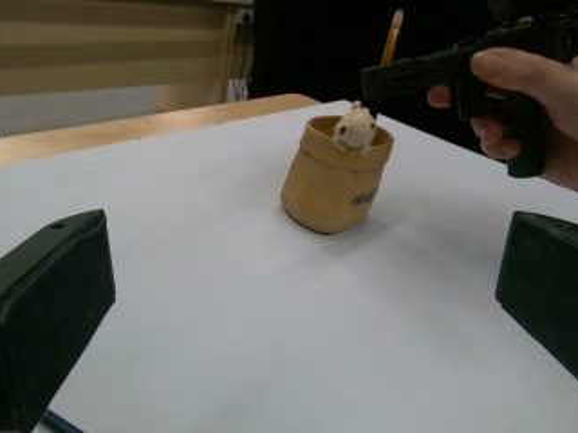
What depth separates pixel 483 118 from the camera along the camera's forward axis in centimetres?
30.2

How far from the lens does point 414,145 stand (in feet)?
1.82

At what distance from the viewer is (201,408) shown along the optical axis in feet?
0.60

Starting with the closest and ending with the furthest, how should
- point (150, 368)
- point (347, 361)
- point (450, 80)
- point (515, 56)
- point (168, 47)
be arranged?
point (150, 368) → point (347, 361) → point (515, 56) → point (450, 80) → point (168, 47)

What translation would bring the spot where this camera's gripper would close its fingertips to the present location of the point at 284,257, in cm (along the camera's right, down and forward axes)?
(-0.6, 2.8, 17.9)

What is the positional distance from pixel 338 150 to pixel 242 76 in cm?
185.8

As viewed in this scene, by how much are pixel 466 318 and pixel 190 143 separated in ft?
1.02

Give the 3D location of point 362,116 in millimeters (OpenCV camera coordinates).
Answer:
(51, -70, 277)

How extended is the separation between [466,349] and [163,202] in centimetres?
24.4

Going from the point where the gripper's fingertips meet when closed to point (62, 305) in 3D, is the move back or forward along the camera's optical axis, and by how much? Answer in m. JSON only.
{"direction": "back", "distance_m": 0.045}

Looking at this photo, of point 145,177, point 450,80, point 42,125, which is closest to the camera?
point 450,80

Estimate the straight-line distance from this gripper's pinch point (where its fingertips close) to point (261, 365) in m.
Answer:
0.13

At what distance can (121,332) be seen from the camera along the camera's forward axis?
206 mm

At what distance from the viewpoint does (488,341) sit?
10.29 inches

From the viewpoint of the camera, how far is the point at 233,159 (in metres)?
0.41

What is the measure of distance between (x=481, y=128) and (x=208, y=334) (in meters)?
0.25

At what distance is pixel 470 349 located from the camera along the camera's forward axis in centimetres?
25.3

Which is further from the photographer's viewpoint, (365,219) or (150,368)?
(365,219)

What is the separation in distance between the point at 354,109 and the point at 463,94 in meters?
0.08

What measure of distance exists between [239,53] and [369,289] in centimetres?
187.4

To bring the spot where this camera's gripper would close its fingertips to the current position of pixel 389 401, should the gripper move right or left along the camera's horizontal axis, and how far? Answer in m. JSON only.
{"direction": "right", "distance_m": 0.050}

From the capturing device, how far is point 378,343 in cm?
24.0

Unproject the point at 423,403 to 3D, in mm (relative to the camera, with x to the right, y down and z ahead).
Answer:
(71, 99, 212)

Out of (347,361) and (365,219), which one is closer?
(347,361)

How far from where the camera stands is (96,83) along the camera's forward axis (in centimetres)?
151.9

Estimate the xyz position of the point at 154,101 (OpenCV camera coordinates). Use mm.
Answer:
(-836, -712, 2377)

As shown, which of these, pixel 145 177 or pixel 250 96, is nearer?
pixel 145 177
